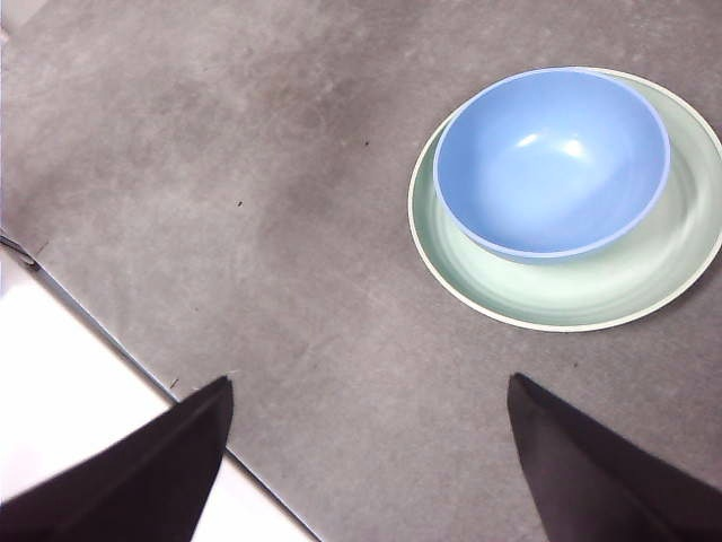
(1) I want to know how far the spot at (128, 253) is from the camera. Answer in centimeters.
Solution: 45.7
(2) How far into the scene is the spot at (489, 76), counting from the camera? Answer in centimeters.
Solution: 42.5
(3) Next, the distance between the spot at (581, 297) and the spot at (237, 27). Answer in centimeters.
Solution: 44.4
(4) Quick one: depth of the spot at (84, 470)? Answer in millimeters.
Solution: 81
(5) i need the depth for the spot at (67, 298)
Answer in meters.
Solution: 0.458
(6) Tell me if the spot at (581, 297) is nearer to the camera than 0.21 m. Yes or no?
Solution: No
